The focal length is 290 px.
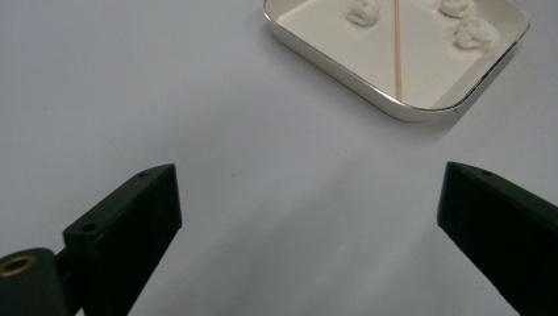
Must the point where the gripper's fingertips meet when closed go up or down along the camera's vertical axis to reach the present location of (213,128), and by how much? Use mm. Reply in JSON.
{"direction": "up", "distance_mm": 25}

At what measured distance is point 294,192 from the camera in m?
0.148

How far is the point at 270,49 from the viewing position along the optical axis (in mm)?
205

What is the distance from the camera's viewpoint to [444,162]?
0.522 feet

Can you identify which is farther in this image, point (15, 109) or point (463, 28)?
point (463, 28)

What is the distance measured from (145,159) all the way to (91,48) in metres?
0.111

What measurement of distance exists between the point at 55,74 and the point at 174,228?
17.0cm

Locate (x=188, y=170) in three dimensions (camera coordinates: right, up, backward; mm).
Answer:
(-48, -7, -153)

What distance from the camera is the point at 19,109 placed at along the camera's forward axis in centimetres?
17.2

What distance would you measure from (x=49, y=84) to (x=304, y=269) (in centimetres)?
19.5

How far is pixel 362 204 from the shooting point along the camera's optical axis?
0.145 m

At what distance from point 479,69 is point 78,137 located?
0.259 metres

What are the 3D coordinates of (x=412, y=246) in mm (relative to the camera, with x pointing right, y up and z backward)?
(63, -42, -135)

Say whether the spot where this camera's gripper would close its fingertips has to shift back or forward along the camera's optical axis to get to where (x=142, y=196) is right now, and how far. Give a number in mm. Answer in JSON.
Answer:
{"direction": "back", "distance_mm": 41}

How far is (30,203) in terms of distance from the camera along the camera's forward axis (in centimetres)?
14.1

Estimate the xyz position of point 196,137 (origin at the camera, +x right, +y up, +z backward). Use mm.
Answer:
(-47, 12, -164)

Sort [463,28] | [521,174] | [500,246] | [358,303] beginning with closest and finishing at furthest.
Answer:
[500,246] < [358,303] < [521,174] < [463,28]

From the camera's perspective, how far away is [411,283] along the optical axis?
0.413 ft

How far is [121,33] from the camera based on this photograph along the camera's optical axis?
0.693 feet

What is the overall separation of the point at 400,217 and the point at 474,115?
0.091 m

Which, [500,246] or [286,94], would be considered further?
[286,94]

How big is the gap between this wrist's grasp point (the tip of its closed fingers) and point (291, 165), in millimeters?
43

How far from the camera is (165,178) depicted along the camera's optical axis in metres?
0.084

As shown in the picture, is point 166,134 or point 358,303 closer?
point 358,303

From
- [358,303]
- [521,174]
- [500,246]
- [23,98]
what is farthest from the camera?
[23,98]

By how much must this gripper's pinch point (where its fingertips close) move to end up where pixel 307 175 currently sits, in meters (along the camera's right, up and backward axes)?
(0.005, -0.002, -0.040)

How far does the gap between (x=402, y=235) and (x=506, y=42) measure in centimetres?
17.5
